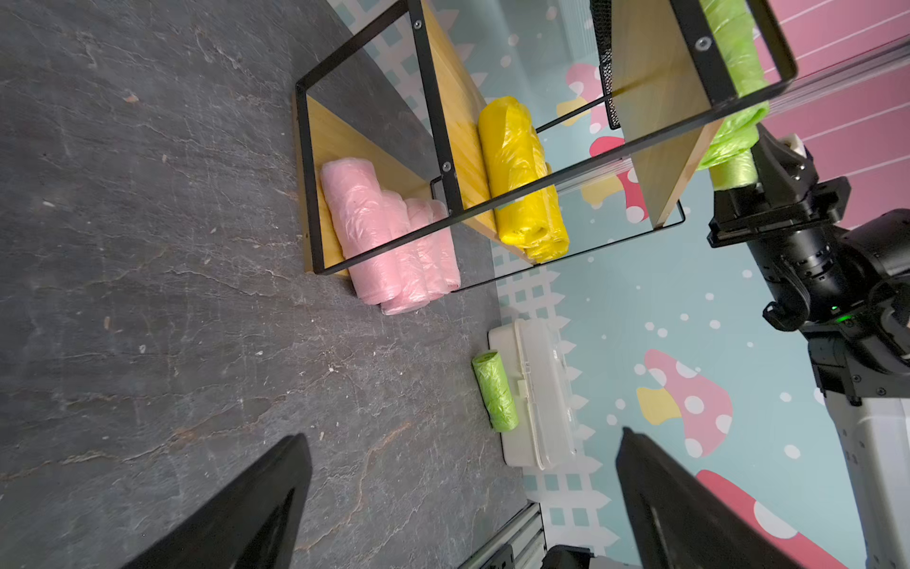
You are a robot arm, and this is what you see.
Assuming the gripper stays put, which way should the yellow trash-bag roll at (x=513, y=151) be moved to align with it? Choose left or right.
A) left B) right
A
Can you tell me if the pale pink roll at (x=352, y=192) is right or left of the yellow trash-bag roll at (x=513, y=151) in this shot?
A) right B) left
B
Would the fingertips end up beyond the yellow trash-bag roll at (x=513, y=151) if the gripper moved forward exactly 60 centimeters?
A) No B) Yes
B
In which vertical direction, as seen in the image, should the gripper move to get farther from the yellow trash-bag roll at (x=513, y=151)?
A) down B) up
A
